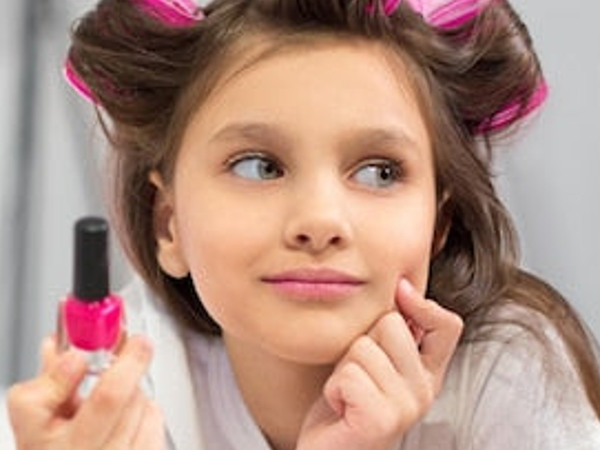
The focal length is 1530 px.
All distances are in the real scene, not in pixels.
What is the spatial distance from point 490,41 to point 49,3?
6.11 feet

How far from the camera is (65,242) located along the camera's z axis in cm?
275

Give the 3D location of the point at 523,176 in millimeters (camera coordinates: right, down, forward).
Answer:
(413, -90, 2870)

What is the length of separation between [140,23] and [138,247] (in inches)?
5.9

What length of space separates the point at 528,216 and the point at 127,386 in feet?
7.31

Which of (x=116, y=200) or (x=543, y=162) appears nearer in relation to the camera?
(x=116, y=200)

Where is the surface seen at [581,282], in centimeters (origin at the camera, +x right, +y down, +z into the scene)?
(51, 11, 284)

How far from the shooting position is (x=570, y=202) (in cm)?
284

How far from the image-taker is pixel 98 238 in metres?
0.70

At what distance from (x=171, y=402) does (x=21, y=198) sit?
1688mm

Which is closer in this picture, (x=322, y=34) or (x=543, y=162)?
(x=322, y=34)

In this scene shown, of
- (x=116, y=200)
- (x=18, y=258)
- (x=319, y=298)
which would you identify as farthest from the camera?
(x=18, y=258)

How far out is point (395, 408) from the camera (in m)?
0.77

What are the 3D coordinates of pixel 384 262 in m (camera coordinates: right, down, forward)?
(0.04, 0.02, 0.79)

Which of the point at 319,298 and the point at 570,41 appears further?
the point at 570,41

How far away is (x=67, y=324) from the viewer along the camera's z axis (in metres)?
0.72

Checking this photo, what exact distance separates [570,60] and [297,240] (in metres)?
2.13

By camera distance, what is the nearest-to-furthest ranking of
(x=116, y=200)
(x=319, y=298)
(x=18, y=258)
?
(x=319, y=298)
(x=116, y=200)
(x=18, y=258)

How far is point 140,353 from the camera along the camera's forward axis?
72cm

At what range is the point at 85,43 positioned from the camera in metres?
0.90

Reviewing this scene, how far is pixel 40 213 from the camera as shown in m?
2.76

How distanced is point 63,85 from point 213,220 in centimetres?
201

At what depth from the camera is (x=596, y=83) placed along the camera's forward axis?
2801 millimetres
